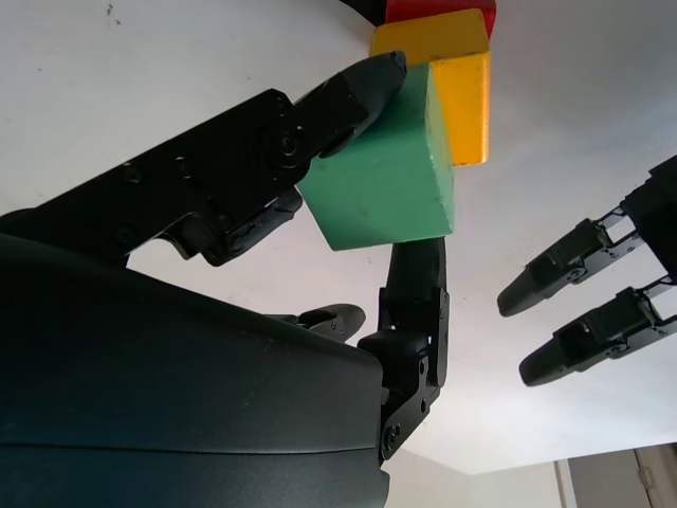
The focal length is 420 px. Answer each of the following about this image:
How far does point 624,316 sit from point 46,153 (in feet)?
1.407

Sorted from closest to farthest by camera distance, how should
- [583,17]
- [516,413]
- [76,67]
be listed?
[583,17]
[76,67]
[516,413]

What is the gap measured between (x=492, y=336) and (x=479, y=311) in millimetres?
39

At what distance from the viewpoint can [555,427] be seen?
0.514 m

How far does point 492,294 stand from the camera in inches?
14.29

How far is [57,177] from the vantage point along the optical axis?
1.159ft

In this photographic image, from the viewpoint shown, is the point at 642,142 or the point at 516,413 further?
the point at 516,413

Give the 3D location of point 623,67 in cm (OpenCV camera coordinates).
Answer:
(14.9, -10.1, 22.2)

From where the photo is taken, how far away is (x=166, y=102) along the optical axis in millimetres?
284

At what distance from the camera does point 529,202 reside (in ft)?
0.954

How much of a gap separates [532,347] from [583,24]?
292 millimetres

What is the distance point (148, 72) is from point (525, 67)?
0.234 m

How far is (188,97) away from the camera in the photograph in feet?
0.917

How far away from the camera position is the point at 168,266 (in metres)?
0.417

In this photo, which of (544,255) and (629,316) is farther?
(544,255)

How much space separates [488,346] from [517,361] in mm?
39

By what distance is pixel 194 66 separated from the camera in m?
0.263

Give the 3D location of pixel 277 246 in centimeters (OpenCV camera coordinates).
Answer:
(-6.1, -0.8, 36.7)

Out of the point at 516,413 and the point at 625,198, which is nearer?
the point at 625,198

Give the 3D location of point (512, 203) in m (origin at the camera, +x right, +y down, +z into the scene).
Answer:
(0.117, -0.036, 0.294)

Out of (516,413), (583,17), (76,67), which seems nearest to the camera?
(583,17)

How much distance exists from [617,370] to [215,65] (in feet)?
1.479

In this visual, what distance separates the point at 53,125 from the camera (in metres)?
0.315
